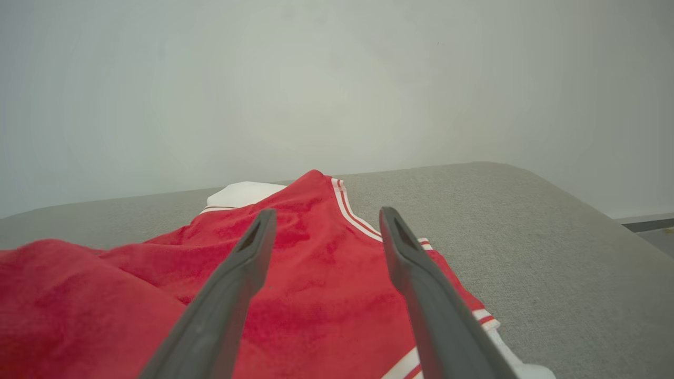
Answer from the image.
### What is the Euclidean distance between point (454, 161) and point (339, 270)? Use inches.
20.1 inches

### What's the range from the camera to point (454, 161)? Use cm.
62.5 centimetres

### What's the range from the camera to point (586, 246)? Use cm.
24.8 centimetres

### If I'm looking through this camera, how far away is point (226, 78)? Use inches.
21.1 inches

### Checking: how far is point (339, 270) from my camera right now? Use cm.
23.3 centimetres

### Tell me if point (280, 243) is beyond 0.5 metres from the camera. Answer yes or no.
No

